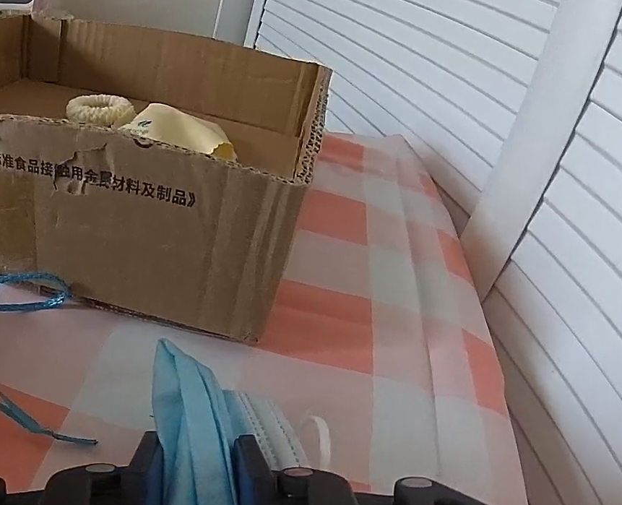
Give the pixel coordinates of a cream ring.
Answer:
(97, 107)

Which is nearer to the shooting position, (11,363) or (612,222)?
(11,363)

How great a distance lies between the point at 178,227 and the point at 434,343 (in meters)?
0.144

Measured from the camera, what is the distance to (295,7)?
0.809 m

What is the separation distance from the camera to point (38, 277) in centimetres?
20.3

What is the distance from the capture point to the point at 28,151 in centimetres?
17.4

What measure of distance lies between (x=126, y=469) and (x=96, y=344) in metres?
0.116

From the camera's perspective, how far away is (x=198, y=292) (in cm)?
20.4

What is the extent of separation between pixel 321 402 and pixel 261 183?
89 millimetres

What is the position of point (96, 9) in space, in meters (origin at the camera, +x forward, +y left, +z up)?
(0.889, 0.377, 0.472)

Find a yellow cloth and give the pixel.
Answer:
(178, 134)

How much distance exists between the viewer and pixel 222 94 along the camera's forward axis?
40.6 cm

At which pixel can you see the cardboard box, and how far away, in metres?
(102, 203), 0.185 metres

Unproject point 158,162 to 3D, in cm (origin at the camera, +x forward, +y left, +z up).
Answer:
(17.6, 5.0, 3.1)

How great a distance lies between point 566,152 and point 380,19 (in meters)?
0.347

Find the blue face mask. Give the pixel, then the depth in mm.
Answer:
(200, 427), 131 mm

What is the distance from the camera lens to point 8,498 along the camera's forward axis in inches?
2.94

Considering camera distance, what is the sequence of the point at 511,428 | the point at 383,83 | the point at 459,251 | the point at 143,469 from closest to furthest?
the point at 143,469
the point at 511,428
the point at 459,251
the point at 383,83

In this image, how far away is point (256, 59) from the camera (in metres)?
0.392

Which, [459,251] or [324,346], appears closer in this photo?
[324,346]

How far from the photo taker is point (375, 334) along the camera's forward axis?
0.834 feet
